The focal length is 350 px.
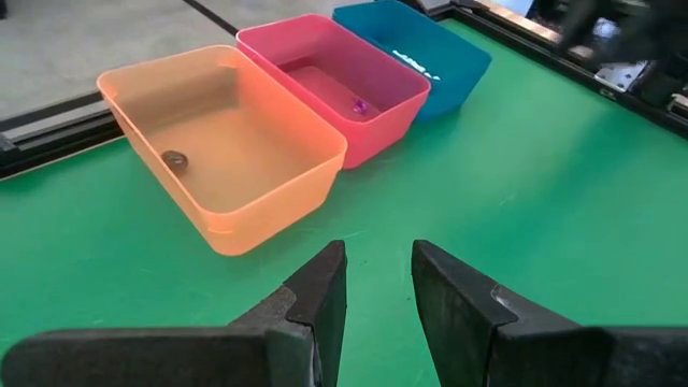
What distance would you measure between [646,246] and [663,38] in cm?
21.2

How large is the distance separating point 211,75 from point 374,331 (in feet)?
0.971

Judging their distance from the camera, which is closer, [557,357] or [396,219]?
[557,357]

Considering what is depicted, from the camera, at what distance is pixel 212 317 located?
0.243m

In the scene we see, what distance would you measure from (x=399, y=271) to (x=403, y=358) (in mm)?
70

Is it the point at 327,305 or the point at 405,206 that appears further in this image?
the point at 405,206

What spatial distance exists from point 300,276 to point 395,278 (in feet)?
0.725

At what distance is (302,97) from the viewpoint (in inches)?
12.95

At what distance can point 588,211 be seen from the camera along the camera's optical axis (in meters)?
0.387

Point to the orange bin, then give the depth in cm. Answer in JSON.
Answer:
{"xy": [232, 161], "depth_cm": 34.0}

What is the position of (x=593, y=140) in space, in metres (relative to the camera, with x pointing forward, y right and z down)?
(0.490, 0.351, -0.080)

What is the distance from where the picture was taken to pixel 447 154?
0.410 meters

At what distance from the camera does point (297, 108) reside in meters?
0.313

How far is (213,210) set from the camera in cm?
30.0

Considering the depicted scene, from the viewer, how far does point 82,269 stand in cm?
24.8

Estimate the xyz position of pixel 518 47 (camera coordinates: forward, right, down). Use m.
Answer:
(0.654, 0.325, -0.281)

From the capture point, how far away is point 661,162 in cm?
48.2

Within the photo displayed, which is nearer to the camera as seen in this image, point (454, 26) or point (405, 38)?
point (405, 38)
